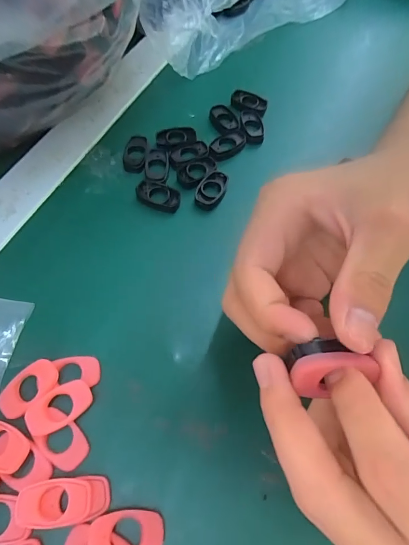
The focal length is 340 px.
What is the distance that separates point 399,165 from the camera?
16.1cm

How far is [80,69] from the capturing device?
0.21 metres

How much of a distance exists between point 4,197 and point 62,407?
0.15m

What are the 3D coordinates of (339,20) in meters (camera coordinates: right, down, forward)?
(0.154, -0.286, 0.391)

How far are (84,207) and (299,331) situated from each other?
7.22 inches

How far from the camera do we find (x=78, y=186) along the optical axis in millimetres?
251

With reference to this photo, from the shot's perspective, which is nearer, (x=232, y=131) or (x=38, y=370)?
(x=38, y=370)

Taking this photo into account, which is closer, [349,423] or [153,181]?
[349,423]

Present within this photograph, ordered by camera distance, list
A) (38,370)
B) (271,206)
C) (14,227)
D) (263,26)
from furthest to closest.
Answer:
1. (263,26)
2. (14,227)
3. (38,370)
4. (271,206)

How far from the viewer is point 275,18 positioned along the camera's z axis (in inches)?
13.80

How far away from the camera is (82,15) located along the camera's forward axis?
18.8 cm

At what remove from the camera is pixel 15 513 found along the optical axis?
0.15m

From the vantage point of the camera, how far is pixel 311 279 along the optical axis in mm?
172

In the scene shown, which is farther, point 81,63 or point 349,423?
point 81,63

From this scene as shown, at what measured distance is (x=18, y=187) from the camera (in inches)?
9.67

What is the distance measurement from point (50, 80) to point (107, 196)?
77mm

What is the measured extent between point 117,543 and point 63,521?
26 millimetres

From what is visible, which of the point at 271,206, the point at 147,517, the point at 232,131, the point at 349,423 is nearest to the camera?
the point at 349,423

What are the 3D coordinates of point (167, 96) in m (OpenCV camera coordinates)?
(-0.031, -0.147, 0.287)

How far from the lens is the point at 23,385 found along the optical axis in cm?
18.3

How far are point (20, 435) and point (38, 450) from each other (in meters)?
0.01

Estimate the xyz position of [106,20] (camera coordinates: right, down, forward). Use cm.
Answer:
(-5.8, -14.8, 20.2)

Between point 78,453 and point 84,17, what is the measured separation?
0.23 meters
